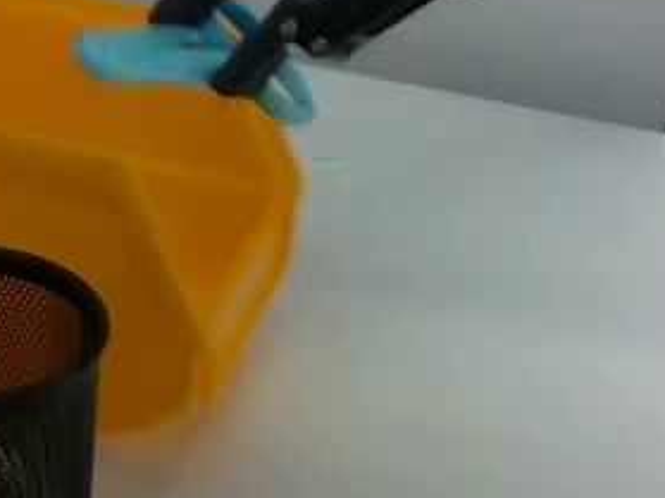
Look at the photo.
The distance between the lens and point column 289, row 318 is 615 mm.
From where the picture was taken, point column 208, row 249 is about 596 mm away.
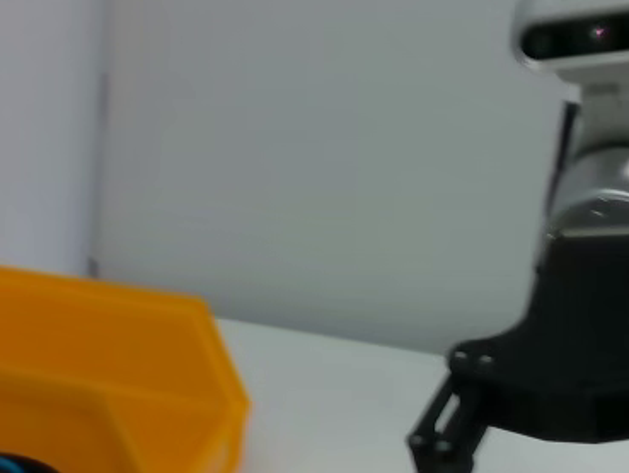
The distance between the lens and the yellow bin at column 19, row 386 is 465 mm.
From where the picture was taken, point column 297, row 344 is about 868 mm away.
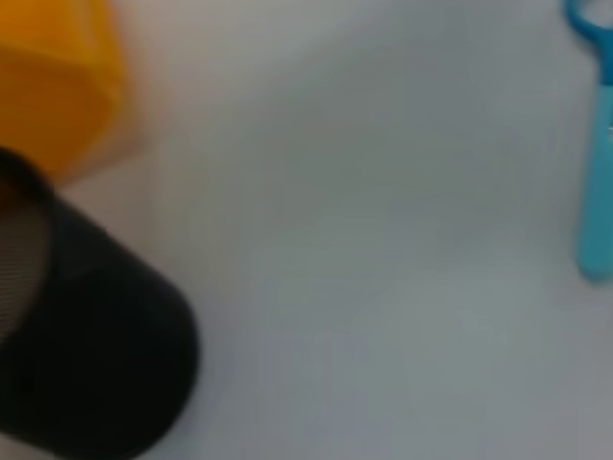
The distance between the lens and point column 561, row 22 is 378 mm.
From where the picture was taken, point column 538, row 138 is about 363 mm away.
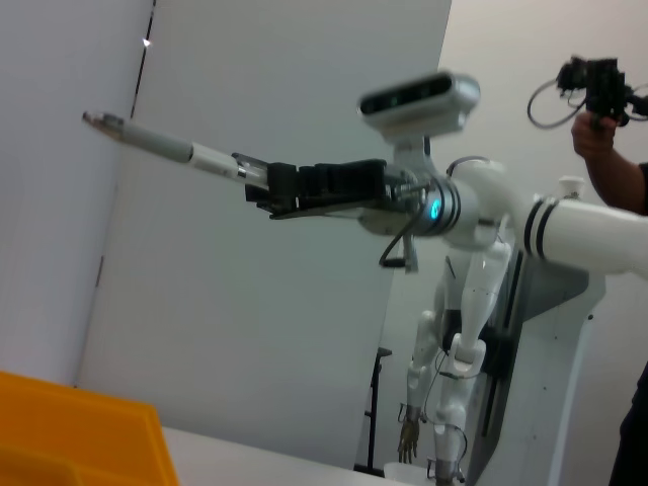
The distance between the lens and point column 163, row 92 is 832 mm.
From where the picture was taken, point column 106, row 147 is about 797 mm away.
